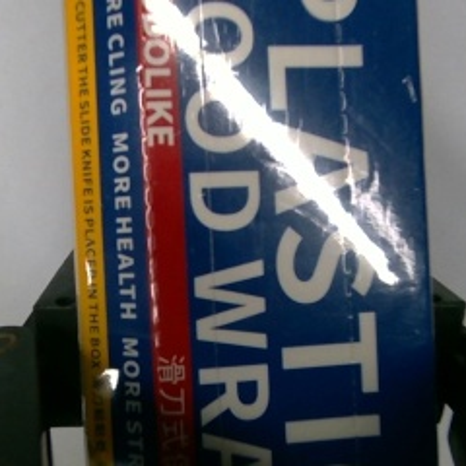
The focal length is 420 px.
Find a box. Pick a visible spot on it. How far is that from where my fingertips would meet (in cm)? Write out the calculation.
Where the fingertips would meet: at (224, 257), depth ≈ 11.2 cm
Box: at (253, 265), depth ≈ 6.7 cm
Forward = object depth - fingertip depth = 6.7 - 11.2 = -4.5 cm
Right of the fingertips ≈ 0.1 cm
Down from the fingertips ≈ -0.1 cm
Straight-line distance = √(forward² + right² + down²) = √((-4.5)² + 0.1² + (-0.1)²) = 4.5 cm
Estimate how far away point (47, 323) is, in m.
0.07
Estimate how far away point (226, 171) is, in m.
0.07
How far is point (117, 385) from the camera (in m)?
0.07
